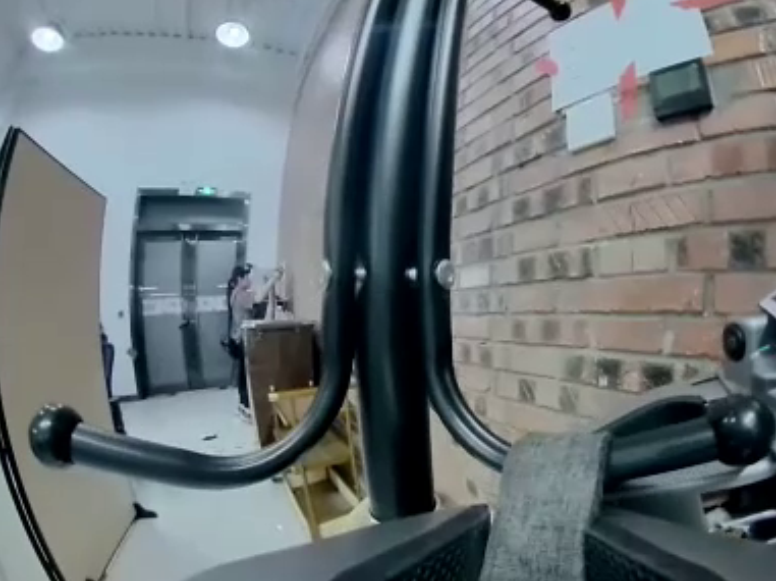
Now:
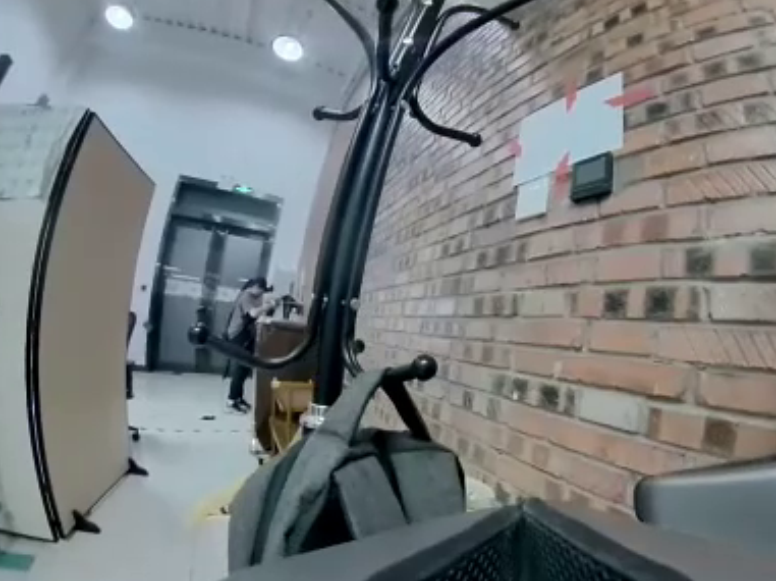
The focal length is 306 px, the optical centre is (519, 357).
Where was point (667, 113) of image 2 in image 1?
[763, 18]
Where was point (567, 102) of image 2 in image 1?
[613, 8]
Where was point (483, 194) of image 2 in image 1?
[508, 128]
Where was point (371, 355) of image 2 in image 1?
hidden
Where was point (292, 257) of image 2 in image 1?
[268, 253]
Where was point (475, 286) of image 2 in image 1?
[517, 244]
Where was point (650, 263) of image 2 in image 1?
out of view
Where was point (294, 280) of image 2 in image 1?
[274, 276]
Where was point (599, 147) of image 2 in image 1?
[680, 55]
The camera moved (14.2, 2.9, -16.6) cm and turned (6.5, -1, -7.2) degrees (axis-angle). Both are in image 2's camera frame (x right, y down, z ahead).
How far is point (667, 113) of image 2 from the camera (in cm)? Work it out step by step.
In image 1: (763, 18)
Lens distortion: too large to triangulate
Depth ≈ 42.7 cm
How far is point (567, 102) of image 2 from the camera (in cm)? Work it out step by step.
In image 1: (613, 8)
Lens distortion: too large to triangulate
Depth ≈ 58.6 cm
